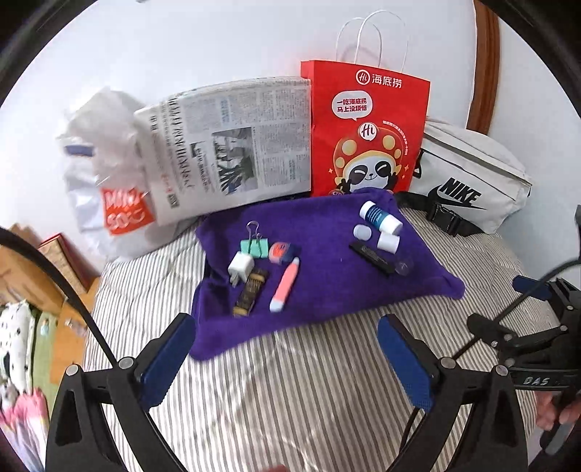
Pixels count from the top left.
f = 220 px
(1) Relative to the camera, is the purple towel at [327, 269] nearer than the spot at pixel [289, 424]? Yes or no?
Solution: No.
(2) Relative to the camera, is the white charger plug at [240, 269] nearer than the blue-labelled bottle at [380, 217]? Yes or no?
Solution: Yes.
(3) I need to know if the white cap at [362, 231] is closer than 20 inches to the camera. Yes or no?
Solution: Yes.
